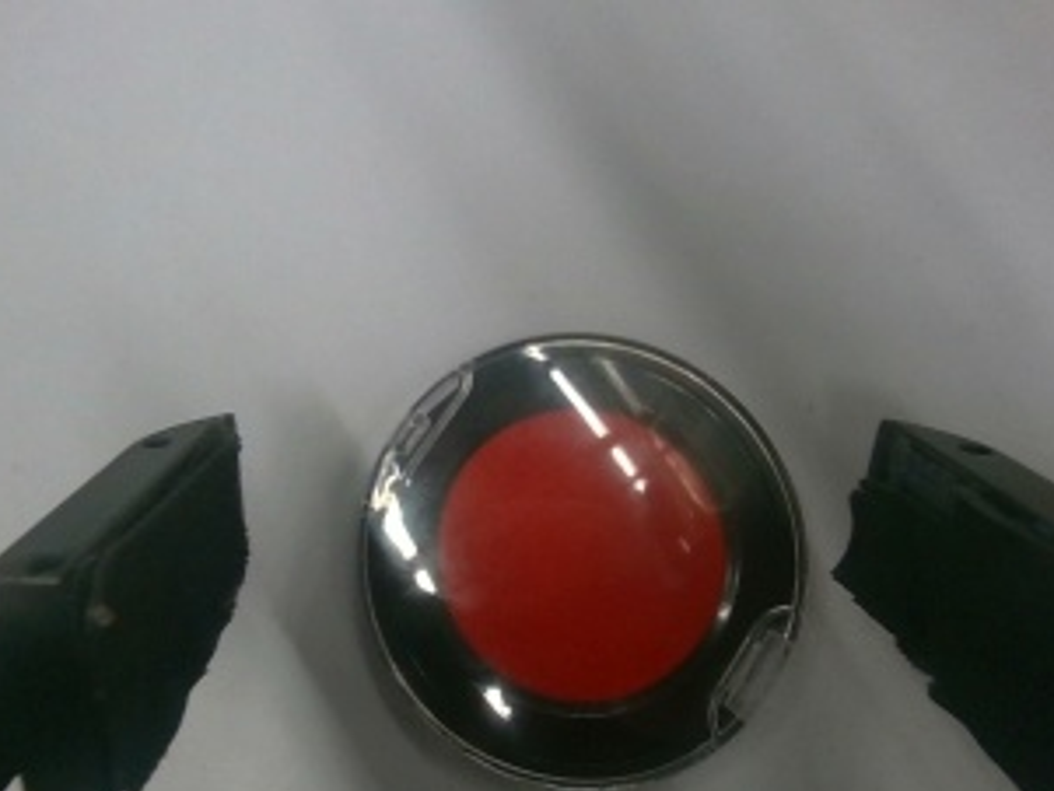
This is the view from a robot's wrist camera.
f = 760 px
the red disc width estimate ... 0.039 metres
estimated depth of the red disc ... 0.105 metres
